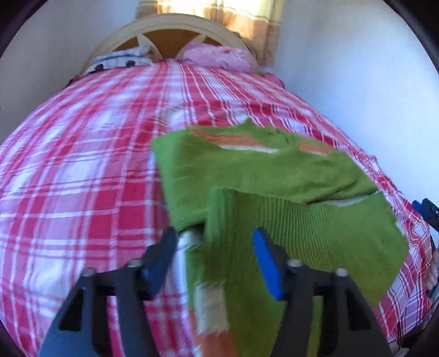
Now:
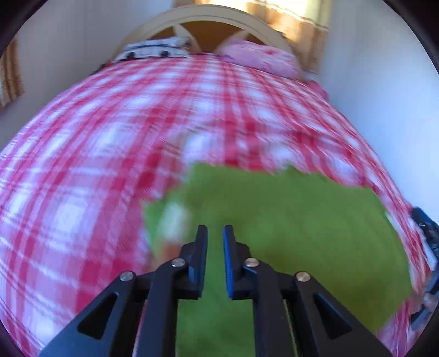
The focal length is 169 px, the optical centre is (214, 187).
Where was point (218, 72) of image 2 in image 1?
[182, 73]
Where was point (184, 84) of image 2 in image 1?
[155, 83]
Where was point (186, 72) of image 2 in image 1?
[153, 75]
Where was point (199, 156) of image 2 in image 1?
[180, 121]
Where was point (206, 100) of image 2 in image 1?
[176, 91]
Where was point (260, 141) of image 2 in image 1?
[224, 111]
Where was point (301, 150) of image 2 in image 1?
[258, 116]
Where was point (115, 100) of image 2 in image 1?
[101, 98]
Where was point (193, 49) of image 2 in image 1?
[155, 57]
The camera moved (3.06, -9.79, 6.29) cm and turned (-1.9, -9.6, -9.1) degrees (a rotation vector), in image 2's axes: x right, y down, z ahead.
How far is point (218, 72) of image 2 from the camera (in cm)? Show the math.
In image 1: (182, 73)
Lens distortion: too large to triangulate
Depth ≈ 65.6 cm
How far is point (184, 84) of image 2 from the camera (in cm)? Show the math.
In image 1: (155, 83)
Lens distortion: too large to triangulate
Depth ≈ 47.8 cm
